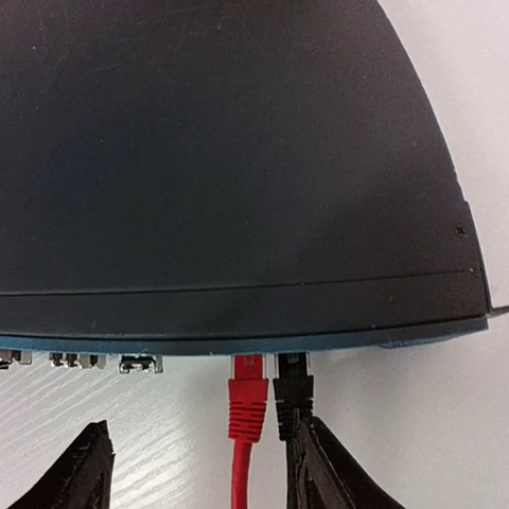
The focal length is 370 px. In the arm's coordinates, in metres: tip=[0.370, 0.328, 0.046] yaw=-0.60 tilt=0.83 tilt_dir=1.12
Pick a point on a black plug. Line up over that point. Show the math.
Black plug: at (292, 384)
Going straight down, the gripper lands at: (221, 422)
Offset right in the picture ≈ 0.027 m
Offset up in the picture ≈ 0.015 m
Picture right, in the arm's axes = (cos(yaw), sin(yaw)) = (cos(-0.60), sin(-0.60)) = (0.825, -0.565)
Picture up, in the arm's axes = (-sin(yaw), cos(yaw)) = (0.565, 0.825)
Move = offset right × picture right + offset up × picture up = 0.027 × (0.825, -0.565) + 0.015 × (0.565, 0.825) = (0.031, -0.003) m
New position = tip + move = (0.370, 0.328) + (0.031, -0.003) = (0.401, 0.325) m
Length of the move = √(0.031² + (-0.003)²) = 0.031 m
Lined up before the move (within 0.02 m)? 0.031 ≥ 0.02, so no
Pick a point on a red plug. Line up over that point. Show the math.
Red plug: at (247, 398)
Going straight down, the gripper lands at: (221, 422)
Offset right in the picture ≈ 0.013 m
Offset up in the picture ≈ 0.011 m
Picture right, in the arm's axes = (cos(yaw), sin(yaw)) = (cos(-0.60), sin(-0.60)) = (0.825, -0.565)
Picture up, in the arm's axes = (-sin(yaw), cos(yaw)) = (0.565, 0.825)
Move = offset right × picture right + offset up × picture up = 0.013 × (0.825, -0.565) + 0.011 × (0.565, 0.825) = (0.017, 0.002) m
New position = tip + move = (0.370, 0.328) + (0.017, 0.002) = (0.387, 0.330) m
Length of the move = √(0.017² + 0.002²) = 0.017 m
Lined up before the move (within 0.02 m)? 0.017 < 0.02, so yes
